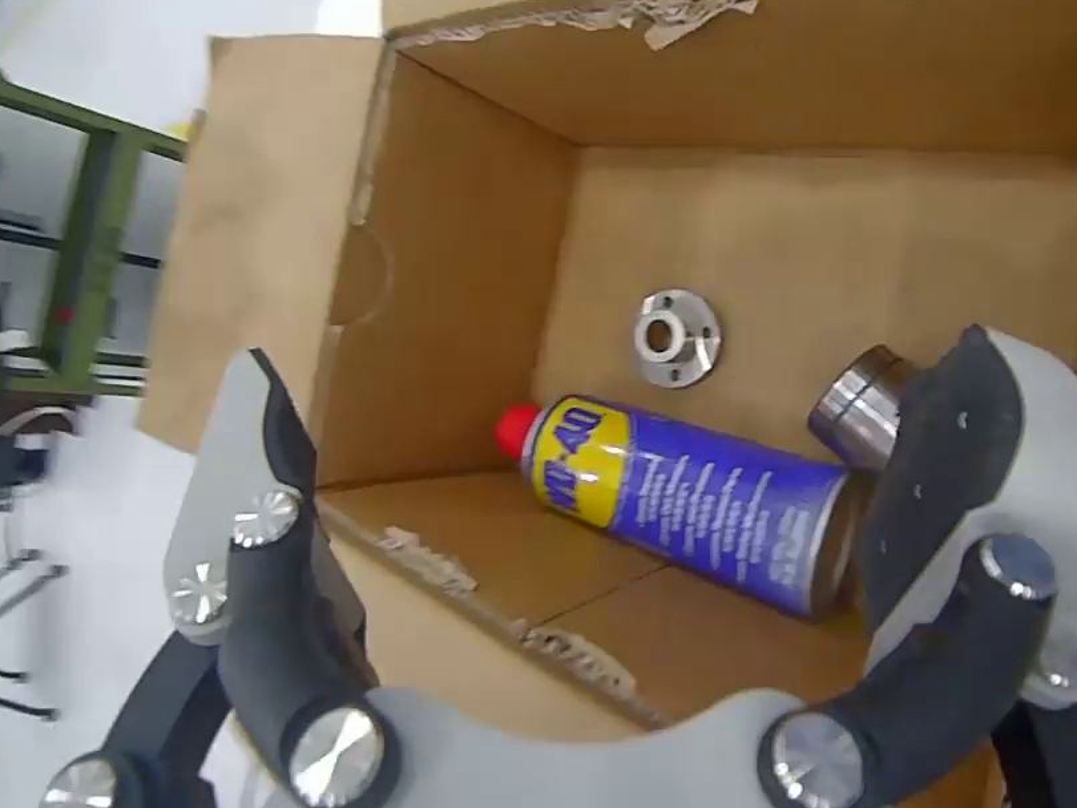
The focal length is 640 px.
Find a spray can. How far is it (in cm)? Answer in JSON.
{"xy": [696, 509], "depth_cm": 28.5}
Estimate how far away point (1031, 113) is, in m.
0.227
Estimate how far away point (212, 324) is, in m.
0.329
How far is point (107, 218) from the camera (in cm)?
132.3
